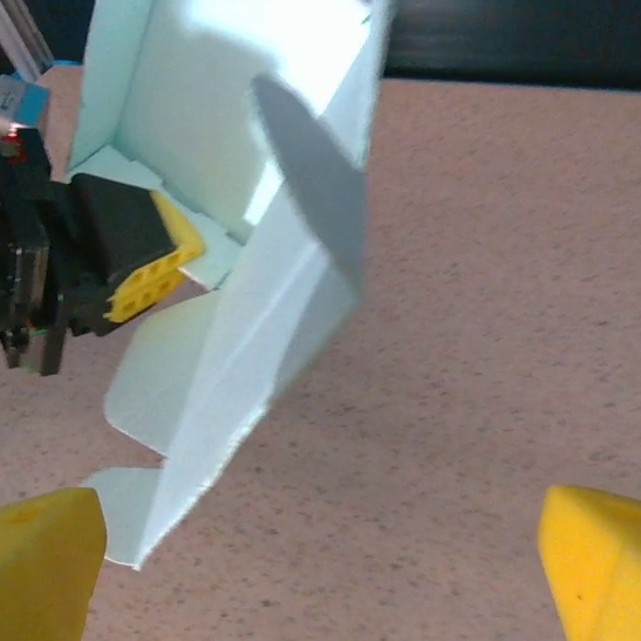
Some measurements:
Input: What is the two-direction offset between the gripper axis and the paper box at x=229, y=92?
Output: The in-plane displacement from the gripper axis to the paper box at x=229, y=92 amounts to 4.0 cm to the left and 5.6 cm up.
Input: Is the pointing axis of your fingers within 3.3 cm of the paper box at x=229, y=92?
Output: No.
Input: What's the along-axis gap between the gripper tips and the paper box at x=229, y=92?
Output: To be level with the paper box at x=229, y=92, the gripper must still advance 19.9 cm.
